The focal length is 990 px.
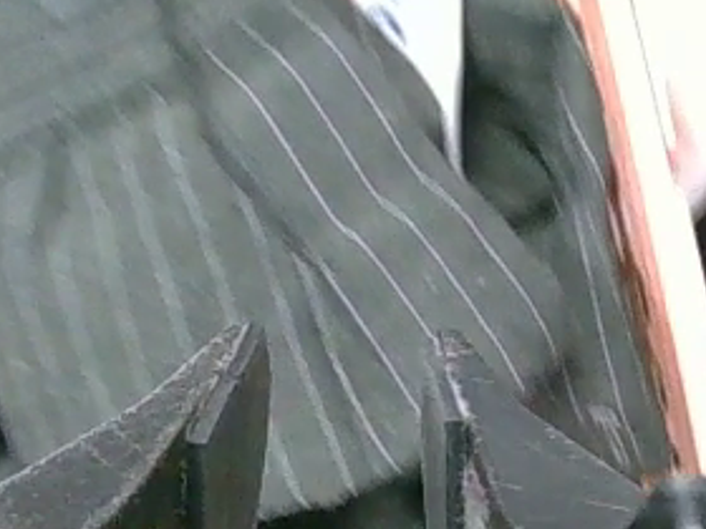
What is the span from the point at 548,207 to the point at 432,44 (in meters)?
0.056

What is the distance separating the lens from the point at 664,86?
0.752 ft

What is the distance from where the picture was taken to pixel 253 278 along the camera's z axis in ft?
0.738

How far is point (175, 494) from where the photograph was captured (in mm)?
88

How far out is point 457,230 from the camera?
0.234 meters

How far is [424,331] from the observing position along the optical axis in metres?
0.226

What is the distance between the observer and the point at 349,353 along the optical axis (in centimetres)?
22.2

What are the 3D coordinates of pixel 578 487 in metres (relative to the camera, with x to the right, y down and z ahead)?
(0.019, 0.019, 0.084)

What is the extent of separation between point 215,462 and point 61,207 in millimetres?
154

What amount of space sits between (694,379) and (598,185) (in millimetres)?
57

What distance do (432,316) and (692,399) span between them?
0.060 meters

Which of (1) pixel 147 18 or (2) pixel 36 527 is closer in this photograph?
(2) pixel 36 527

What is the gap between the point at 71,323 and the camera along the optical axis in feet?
0.755

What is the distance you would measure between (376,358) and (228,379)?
107 mm

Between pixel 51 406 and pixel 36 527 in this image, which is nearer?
pixel 36 527

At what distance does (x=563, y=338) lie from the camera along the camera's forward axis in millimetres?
246

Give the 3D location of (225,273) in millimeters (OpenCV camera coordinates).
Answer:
(-29, 2, 226)

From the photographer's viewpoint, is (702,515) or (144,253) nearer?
(702,515)

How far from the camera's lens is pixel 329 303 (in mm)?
224

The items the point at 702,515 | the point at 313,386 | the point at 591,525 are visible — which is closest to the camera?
the point at 702,515

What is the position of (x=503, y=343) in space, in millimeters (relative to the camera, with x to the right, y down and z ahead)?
(37, 19, 241)

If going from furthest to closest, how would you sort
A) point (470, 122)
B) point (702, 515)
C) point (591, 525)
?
point (470, 122) → point (591, 525) → point (702, 515)

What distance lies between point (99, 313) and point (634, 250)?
0.127 m
